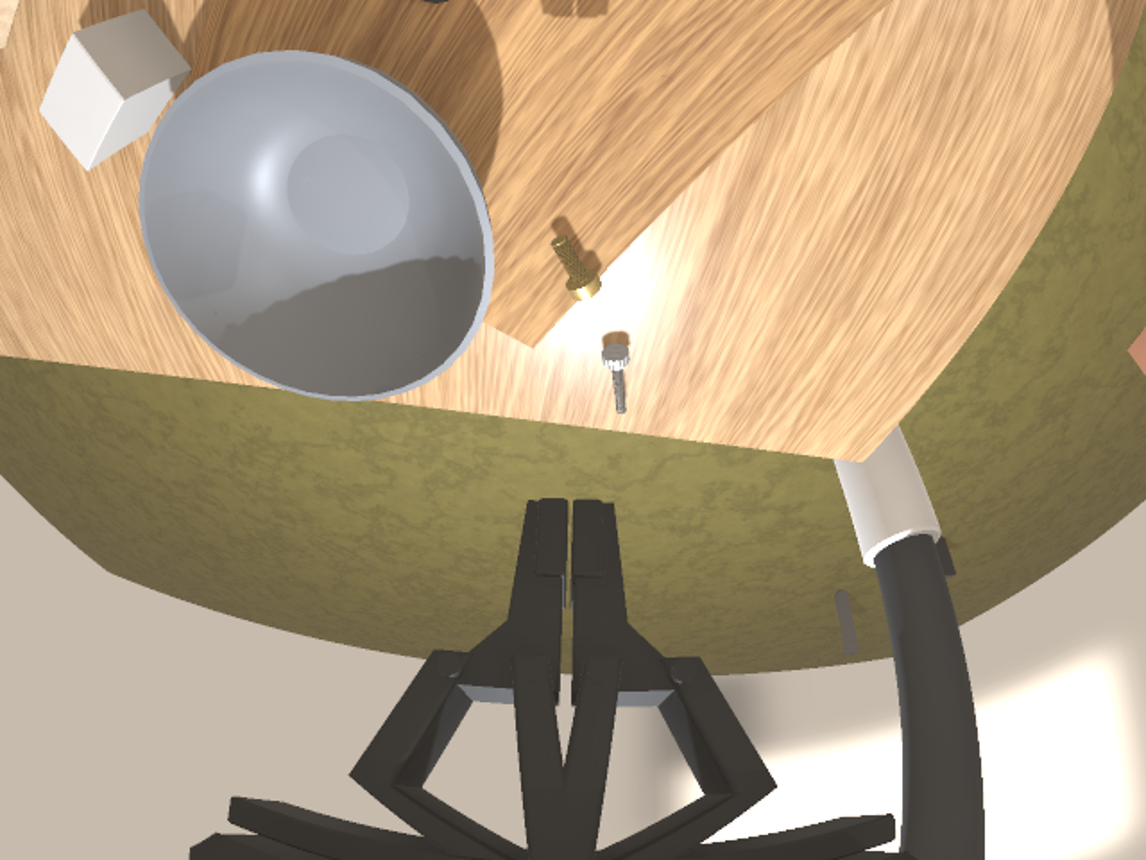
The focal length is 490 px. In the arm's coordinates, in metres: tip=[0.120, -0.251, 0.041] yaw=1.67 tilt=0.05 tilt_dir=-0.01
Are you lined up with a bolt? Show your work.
Bolt: pixel (579, 276)
Going straight down, the gripper lands at: (579, 236)
Gap right in the image ≈ 0.000 m
Gap up in the image ≈ -0.014 m
Image right, in the arm's axes = (cos(yaw), sin(yaw)) = (cos(1.67), sin(1.67)) = (-0.099, 0.995)
Image up, in the arm's axes = (-sin(yaw), cos(yaw)) = (-0.995, -0.099)
Move = gap right × image right + gap up × image up = 0.000 × (-0.099, 0.995) + (-0.014) × (-0.995, -0.099) = (0.014, 0.001) m
New position = tip + move = (0.120, -0.251) + (0.014, 0.001) = (0.134, -0.250) m
Length of the move = √(0.014² + 0.001²) = 0.014 m
Lined up (within 0.02 m)? 0.014 < 0.02, so yes
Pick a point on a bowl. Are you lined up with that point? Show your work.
Bowl: pixel (317, 224)
Going straight down, the gripper lands at: (579, 236)
Gap right in the image ≈ -0.120 m
Gap up in the image ≈ 0.014 m
Image right, in the arm's axes = (cos(yaw), sin(yaw)) = (cos(1.67), sin(1.67)) = (-0.099, 0.995)
Image up, in the arm's axes = (-sin(yaw), cos(yaw)) = (-0.995, -0.099)
Move = gap right × image right + gap up × image up = -0.120 × (-0.099, 0.995) + 0.014 × (-0.995, -0.099) = (-0.002, -0.121) m
New position = tip + move = (0.120, -0.251) + (-0.002, -0.121) = (0.118, -0.372) m
Length of the move = √((-0.002)² + (-0.121)²) = 0.121 m
Lined up (within 0.02 m)? 0.121 ≥ 0.02, so no
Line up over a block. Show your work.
Block: pixel (140, 103)
Going straight down, the gripper lands at: (579, 236)
Gap right in the image ≈ -0.177 m
Gap up in the image ≈ 0.100 m
Image right, in the arm's axes = (cos(yaw), sin(yaw)) = (cos(1.67), sin(1.67)) = (-0.099, 0.995)
Image up, in the arm's axes = (-sin(yaw), cos(yaw)) = (-0.995, -0.099)
Move = gap right × image right + gap up × image up = -0.177 × (-0.099, 0.995) + 0.100 × (-0.995, -0.099) = (-0.082, -0.186) m
New position = tip + move = (0.120, -0.251) + (-0.082, -0.186) = (0.038, -0.437) m
Length of the move = √((-0.082)² + (-0.186)²) = 0.203 m
Lined up to begin with (within 0.02 m)? 0.203 ≥ 0.02, so no
